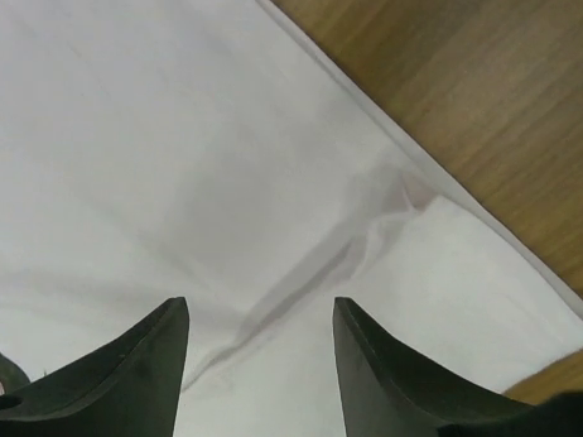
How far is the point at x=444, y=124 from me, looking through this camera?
~21.9 centimetres
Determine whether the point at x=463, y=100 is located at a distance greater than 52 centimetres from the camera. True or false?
false
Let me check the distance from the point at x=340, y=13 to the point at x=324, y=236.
~10.0 centimetres
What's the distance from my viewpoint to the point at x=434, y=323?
~25.7 centimetres
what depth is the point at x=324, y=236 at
~24.5 centimetres
